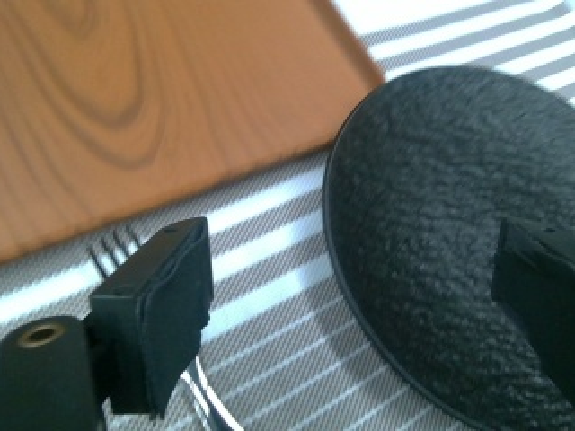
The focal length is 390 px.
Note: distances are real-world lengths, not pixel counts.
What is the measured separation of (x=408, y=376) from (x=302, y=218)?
0.300ft

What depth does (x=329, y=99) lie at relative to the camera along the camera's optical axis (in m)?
0.236

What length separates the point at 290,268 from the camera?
19.5cm

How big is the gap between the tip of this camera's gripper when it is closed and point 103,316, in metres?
0.066

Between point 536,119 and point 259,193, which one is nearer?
point 259,193

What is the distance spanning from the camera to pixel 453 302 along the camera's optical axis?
0.612ft

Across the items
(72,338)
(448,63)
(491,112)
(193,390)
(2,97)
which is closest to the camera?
(72,338)

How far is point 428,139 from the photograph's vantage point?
222 mm

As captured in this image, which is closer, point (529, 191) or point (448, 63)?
point (529, 191)

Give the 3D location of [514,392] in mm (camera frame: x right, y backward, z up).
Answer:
(102, -168, -80)

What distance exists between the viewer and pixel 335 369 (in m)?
0.177

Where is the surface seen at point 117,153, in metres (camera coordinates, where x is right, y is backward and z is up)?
(-0.085, -0.204, 0.031)

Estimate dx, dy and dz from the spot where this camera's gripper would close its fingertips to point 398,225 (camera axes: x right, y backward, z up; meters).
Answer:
(0.040, -0.087, 0.001)

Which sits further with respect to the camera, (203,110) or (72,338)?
(203,110)

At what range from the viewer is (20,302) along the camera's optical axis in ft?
0.568

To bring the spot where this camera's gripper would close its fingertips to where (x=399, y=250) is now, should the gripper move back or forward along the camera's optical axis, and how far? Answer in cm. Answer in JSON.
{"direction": "forward", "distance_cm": 8.1}

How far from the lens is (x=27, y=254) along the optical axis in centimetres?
18.0

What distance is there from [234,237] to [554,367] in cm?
14.9

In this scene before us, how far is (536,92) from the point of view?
0.778ft

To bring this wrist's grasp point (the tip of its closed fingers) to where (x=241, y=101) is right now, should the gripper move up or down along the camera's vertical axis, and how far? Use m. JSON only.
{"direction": "up", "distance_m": 0.072}

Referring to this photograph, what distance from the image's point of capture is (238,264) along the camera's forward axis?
0.192 meters

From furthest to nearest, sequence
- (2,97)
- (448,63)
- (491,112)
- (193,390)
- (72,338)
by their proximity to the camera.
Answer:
(448,63) > (491,112) > (2,97) > (193,390) > (72,338)

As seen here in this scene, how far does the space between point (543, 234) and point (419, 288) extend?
11.4cm

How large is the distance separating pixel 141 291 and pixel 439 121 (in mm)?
208

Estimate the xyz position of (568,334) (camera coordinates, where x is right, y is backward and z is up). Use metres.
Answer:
(0.051, -0.067, -0.022)

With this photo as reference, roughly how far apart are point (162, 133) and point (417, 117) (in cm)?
14.3

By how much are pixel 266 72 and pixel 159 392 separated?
0.673ft
